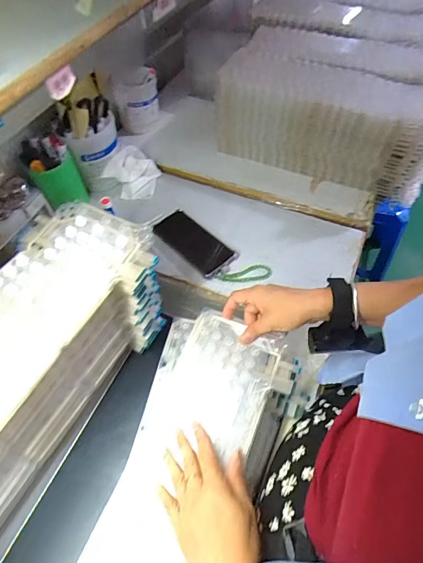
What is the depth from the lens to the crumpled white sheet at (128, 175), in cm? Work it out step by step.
Opposite edges: (113, 156), (152, 195)
Real span across the view: about 12.1 cm
Span in the image = sqrt((152 - 113)^2 + (195 - 156)^2) = 55 px
Focal length: about 350 px
Distance = focal length * real span / span in the image = 350 * 12.1 / 55 = 77.0 cm
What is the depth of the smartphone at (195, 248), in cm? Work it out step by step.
Opposite edges: (164, 217), (223, 268)
Real span across the view: about 14.9 cm
Span in the image = sqrt((223 - 164)^2 + (268 - 217)^2) = 78 px
Distance = focal length * real span / span in the image = 350 * 14.9 / 78 = 66.9 cm
